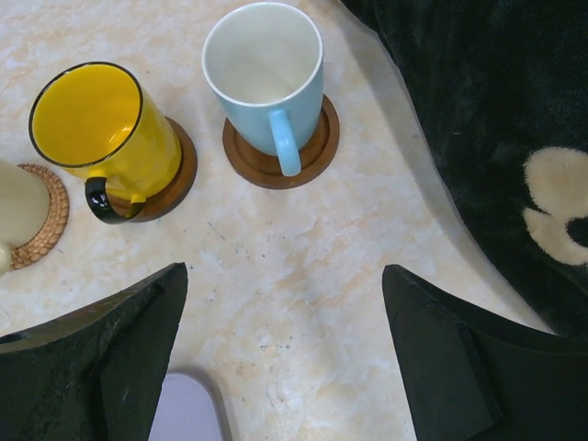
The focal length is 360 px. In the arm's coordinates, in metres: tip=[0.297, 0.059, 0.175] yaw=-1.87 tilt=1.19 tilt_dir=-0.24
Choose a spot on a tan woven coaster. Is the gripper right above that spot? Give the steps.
Tan woven coaster: pixel (39, 245)
Where the gripper would land: (313, 306)
Error right in the image ~ -0.256 m
Error up in the image ~ 0.055 m
Image right, in the arm's axes = (cos(yaw), sin(yaw)) = (cos(-1.87), sin(-1.87)) = (-0.295, -0.956)
Image up, in the arm's axes = (-sin(yaw), cos(yaw)) = (0.956, -0.295)
Move = error right * image right + error up * image up = -0.256 * (-0.295, -0.956) + 0.055 * (0.956, -0.295) = (0.128, 0.229) m
Goal = tip + move = (0.297, 0.059) + (0.128, 0.229) = (0.425, 0.288) m
Length of the move = sqrt(0.128**2 + 0.229**2) = 0.262 m
Lined up (within 0.02 m)? 0.262 >= 0.02, so no
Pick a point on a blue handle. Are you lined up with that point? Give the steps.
Blue handle: pixel (287, 149)
Where the gripper would land: (313, 306)
Error right in the image ~ -0.007 m
Error up in the image ~ 0.088 m
Image right, in the arm's axes = (cos(yaw), sin(yaw)) = (cos(-1.87), sin(-1.87)) = (-0.295, -0.956)
Image up, in the arm's axes = (-sin(yaw), cos(yaw)) = (0.956, -0.295)
Move = error right * image right + error up * image up = -0.007 * (-0.295, -0.956) + 0.088 * (0.956, -0.295) = (0.086, -0.019) m
Goal = tip + move = (0.297, 0.059) + (0.086, -0.019) = (0.383, 0.040) m
Length of the move = sqrt(0.086**2 + (-0.019)**2) = 0.088 m
Lined up (within 0.02 m)? 0.088 >= 0.02, so no
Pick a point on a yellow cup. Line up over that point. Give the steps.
Yellow cup: pixel (96, 124)
Where the gripper would land: (313, 306)
Error right in the image ~ -0.184 m
Error up in the image ~ 0.152 m
Image right, in the arm's axes = (cos(yaw), sin(yaw)) = (cos(-1.87), sin(-1.87)) = (-0.295, -0.956)
Image up, in the arm's axes = (-sin(yaw), cos(yaw)) = (0.956, -0.295)
Move = error right * image right + error up * image up = -0.184 * (-0.295, -0.956) + 0.152 * (0.956, -0.295) = (0.200, 0.131) m
Goal = tip + move = (0.297, 0.059) + (0.200, 0.131) = (0.497, 0.190) m
Length of the move = sqrt(0.200**2 + 0.131**2) = 0.239 m
Already lined up (within 0.02 m)? 0.239 >= 0.02, so no
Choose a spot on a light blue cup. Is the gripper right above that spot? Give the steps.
Light blue cup: pixel (262, 52)
Where the gripper would land: (313, 306)
Error right in the image ~ -0.031 m
Error up in the image ~ 0.186 m
Image right, in the arm's axes = (cos(yaw), sin(yaw)) = (cos(-1.87), sin(-1.87)) = (-0.295, -0.956)
Image up, in the arm's axes = (-sin(yaw), cos(yaw)) = (0.956, -0.295)
Move = error right * image right + error up * image up = -0.031 * (-0.295, -0.956) + 0.186 * (0.956, -0.295) = (0.187, -0.025) m
Goal = tip + move = (0.297, 0.059) + (0.187, -0.025) = (0.484, 0.034) m
Length of the move = sqrt(0.187**2 + (-0.025)**2) = 0.189 m
Lined up (within 0.02 m)? 0.189 >= 0.02, so no
